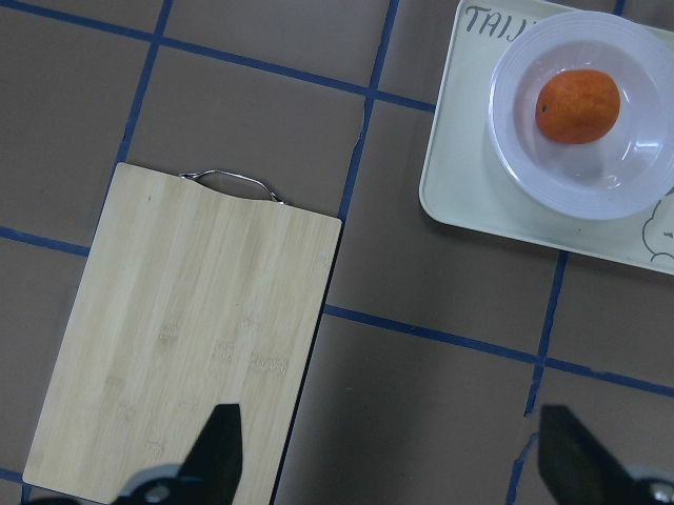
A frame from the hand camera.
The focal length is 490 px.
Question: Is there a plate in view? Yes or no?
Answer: Yes.

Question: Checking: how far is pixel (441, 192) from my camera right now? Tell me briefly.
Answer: Pixel (441, 192) appears at a camera distance of 524mm.

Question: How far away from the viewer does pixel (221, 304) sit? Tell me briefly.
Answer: The image puts pixel (221, 304) at a depth of 500mm.

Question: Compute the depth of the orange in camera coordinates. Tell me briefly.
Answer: Along the camera's viewing axis, the orange is 482mm out.

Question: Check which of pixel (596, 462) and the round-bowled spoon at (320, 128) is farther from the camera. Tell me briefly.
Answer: There isn't a round-bowled spoon in this view.

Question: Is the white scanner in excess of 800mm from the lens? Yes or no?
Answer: I can't answer that: there isn't a white scanner in the photo.

